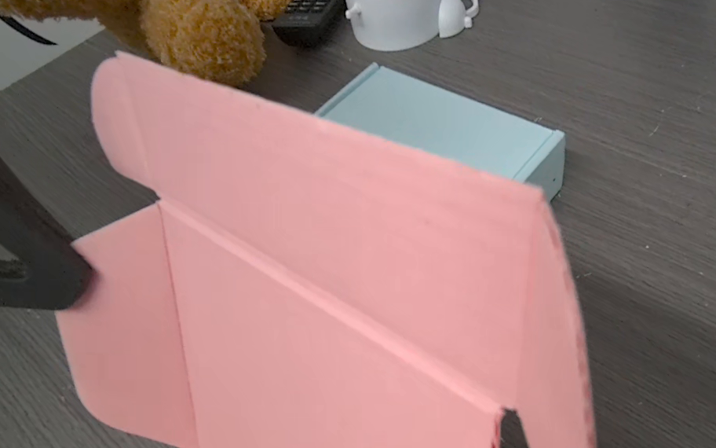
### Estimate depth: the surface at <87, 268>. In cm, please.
19.6 cm.

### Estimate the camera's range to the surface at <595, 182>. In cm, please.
32.9 cm.

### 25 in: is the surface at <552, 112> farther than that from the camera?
No.

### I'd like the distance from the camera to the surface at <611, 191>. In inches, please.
12.6 in.

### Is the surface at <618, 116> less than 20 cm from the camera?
No.

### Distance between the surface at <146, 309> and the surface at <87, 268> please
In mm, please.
21 mm.

